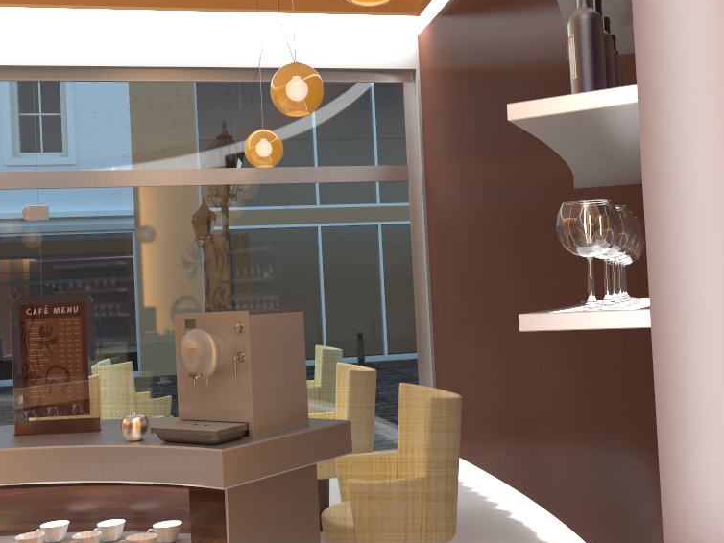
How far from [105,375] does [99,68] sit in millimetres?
2577

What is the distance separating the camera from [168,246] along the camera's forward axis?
7.24 meters

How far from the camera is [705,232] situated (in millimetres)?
1544

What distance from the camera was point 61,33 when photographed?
704 centimetres

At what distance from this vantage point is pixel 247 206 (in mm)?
7396

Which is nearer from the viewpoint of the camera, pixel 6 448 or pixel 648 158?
pixel 648 158

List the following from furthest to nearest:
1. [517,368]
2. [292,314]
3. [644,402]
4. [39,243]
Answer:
[39,243]
[517,368]
[644,402]
[292,314]

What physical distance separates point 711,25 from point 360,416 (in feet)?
13.5

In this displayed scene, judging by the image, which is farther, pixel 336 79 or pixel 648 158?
pixel 336 79

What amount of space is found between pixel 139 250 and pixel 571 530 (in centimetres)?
422

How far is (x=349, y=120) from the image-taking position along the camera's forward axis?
25.0 ft

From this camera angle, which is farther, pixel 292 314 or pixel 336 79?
pixel 336 79

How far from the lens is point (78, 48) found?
7.07 meters

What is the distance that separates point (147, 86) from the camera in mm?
7258

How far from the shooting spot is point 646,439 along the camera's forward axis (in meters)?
3.28

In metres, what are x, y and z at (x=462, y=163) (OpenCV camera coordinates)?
(0.78, -0.84, 6.66)

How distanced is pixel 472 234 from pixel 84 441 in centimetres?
451

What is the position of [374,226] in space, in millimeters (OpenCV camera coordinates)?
(107, -400, 7634)

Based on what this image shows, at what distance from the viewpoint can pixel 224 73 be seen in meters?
7.39

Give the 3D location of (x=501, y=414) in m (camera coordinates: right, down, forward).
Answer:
(0.99, 1.02, 6.02)

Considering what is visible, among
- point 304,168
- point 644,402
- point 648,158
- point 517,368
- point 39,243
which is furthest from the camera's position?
point 304,168

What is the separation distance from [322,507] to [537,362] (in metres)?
1.69

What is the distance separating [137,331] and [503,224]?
3262 millimetres
